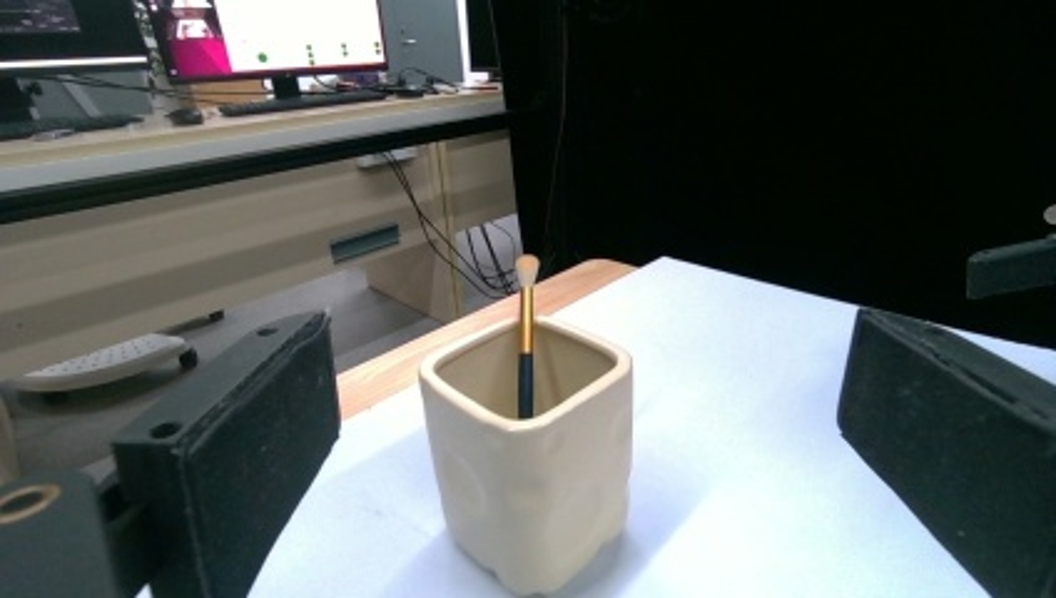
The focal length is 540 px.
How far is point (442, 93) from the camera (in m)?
1.596
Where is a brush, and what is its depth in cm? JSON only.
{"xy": [526, 337], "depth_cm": 28.1}
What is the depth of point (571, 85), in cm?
127.2
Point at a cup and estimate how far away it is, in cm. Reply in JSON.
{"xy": [529, 469], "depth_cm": 21.6}
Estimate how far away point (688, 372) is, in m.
0.426
